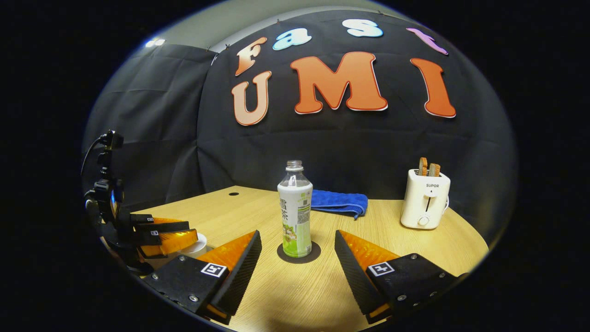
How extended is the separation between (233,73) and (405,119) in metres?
0.937

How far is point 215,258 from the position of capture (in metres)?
0.080

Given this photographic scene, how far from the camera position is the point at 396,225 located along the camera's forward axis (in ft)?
0.996

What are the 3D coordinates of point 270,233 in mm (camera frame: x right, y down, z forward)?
(-65, 184, 339)

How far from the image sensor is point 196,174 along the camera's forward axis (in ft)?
2.669

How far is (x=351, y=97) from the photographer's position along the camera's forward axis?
0.436 meters

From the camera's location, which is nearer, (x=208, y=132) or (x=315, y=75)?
(x=315, y=75)

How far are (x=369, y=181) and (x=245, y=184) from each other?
0.601 meters

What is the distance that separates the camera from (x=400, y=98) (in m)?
0.359

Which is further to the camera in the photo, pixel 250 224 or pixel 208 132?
pixel 208 132

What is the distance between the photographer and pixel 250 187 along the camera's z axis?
75.8 centimetres

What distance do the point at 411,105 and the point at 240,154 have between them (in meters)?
0.799

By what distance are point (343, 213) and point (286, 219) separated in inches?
10.42

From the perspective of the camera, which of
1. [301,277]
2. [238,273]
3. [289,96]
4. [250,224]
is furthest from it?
[289,96]

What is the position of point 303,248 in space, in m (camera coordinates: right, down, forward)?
(0.014, 0.165, 0.236)

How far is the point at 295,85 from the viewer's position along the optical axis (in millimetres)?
530

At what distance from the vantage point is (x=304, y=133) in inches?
21.90
